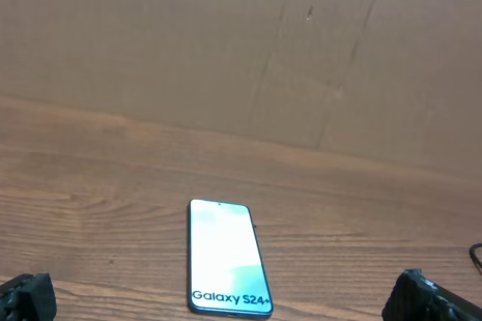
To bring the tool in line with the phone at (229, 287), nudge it right.
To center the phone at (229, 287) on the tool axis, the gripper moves 0.020 m right and 0.156 m down.
